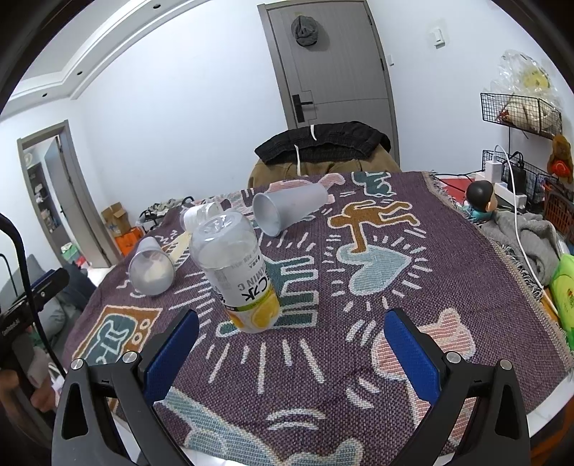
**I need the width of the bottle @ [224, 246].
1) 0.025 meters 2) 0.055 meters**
2)

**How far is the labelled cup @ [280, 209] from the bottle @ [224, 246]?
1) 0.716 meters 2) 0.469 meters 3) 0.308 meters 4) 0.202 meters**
4)

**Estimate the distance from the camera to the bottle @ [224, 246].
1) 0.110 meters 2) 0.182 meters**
2)

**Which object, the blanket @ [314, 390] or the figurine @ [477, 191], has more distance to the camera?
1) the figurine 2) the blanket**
1)

